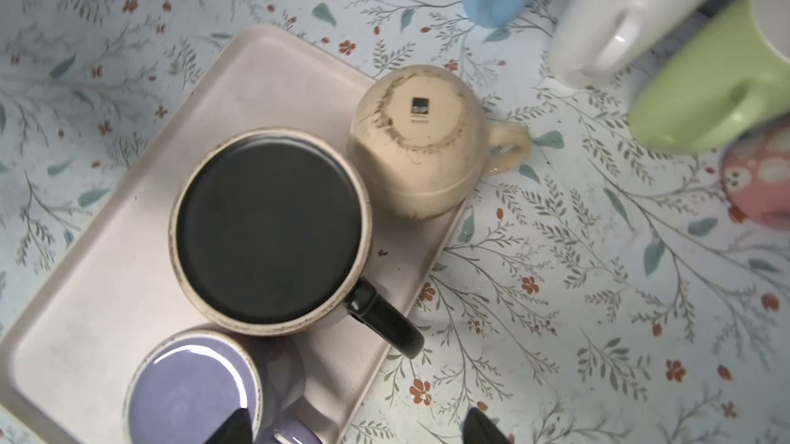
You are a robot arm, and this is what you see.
Q1. If the white mug seen at (606, 31) were moved to the opposite side of the gripper, would it then be to the left of the gripper from the camera's view?
A1. yes

Q2. Working rightmost-first in the camera view, which should be grasped before the other, the blue mug seen at (205, 375) or the white mug seen at (606, 31)?
A2. the white mug

Q3. If you pan a magnifier upward starting at the photo's bottom edge, which of the blue mug seen at (205, 375) or the white mug seen at (606, 31) does it pass over first?
A3. the blue mug

Q4. Scanning the photo from top to bottom, which of the white mug seen at (606, 31) or the blue mug seen at (205, 375) would you reach last?
A4. the blue mug

